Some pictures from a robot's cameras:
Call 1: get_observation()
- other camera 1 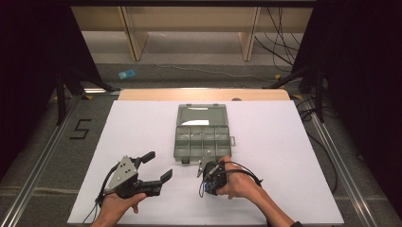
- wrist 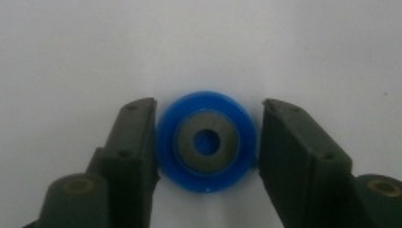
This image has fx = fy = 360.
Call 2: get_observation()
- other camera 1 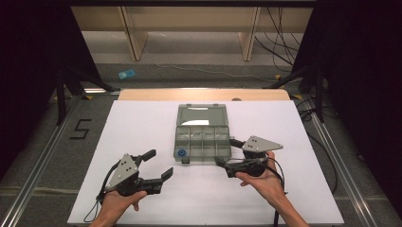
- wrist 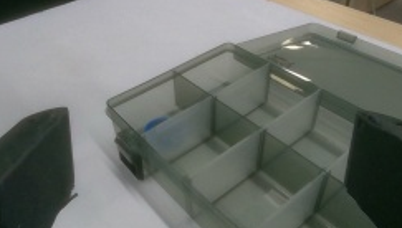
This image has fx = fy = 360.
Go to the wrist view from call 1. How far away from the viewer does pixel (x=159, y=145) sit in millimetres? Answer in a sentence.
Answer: The estimated depth of pixel (x=159, y=145) from the camera is 103 millimeters.
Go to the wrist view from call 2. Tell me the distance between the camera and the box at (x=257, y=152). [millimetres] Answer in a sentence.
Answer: The box at (x=257, y=152) lies at roughly 252 millimeters from the camera.
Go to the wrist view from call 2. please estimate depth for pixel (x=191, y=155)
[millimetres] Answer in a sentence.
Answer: From where the picture was taken, pixel (x=191, y=155) is about 279 millimeters away.
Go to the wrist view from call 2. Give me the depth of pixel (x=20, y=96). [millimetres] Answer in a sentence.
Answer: In camera coordinates, pixel (x=20, y=96) has a depth of 344 millimeters.
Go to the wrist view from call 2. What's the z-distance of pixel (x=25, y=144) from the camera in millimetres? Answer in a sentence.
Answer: Along the camera's viewing axis, pixel (x=25, y=144) is 65 millimeters out.
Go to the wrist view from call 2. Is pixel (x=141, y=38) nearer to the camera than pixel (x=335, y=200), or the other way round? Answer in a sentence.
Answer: In the depth comparison of pixel (x=335, y=200) and pixel (x=141, y=38), the closer one is pixel (x=335, y=200).
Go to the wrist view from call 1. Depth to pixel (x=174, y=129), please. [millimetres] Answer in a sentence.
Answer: Looking through the camera, pixel (x=174, y=129) is about 103 millimeters away.
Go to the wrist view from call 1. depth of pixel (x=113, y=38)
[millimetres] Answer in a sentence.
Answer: From the lens, pixel (x=113, y=38) is about 109 millimeters away.
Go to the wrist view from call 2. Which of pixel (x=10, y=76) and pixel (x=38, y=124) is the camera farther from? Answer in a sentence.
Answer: Measured from the camera, the farther of pixel (x=10, y=76) and pixel (x=38, y=124) is pixel (x=10, y=76).
